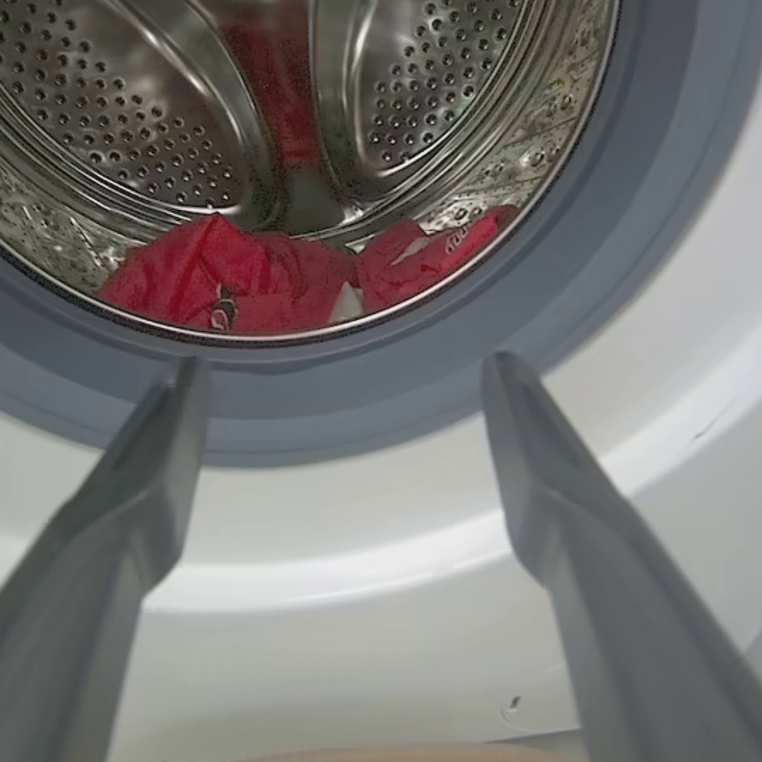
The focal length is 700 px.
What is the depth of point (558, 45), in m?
0.585
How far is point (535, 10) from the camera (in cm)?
59.6
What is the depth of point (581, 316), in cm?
29.4
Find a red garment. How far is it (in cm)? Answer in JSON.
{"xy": [216, 278], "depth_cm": 51.5}
